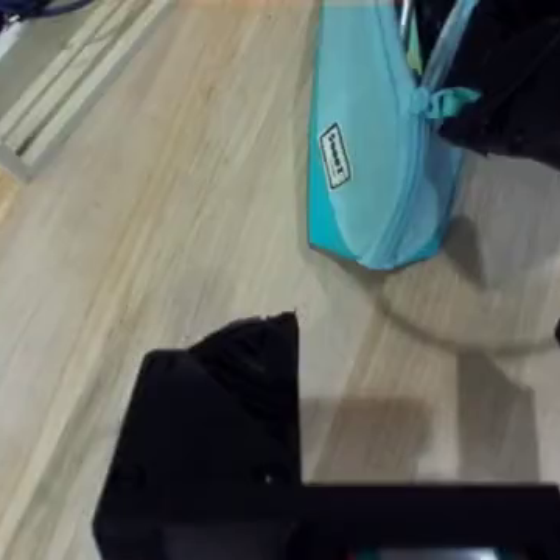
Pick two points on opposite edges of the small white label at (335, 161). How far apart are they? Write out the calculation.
Actual size: about 3.3 cm
Endpoints: (329, 128), (341, 185)
Apparent size = sqrt((341 - 329)^2 + (185 - 128)^2) = 58 px
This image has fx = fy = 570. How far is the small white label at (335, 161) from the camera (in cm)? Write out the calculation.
Distance = focal length * actual size / apparent size = 570 * 3.3 / 58 = 32.4 cm
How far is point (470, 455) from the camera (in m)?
0.31
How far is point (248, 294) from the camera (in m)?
0.33
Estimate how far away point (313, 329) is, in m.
0.33
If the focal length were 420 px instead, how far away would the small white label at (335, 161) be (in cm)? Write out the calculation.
Distance = focal length * actual size / apparent size = 420 * 3.3 / 58 = 23.9 cm
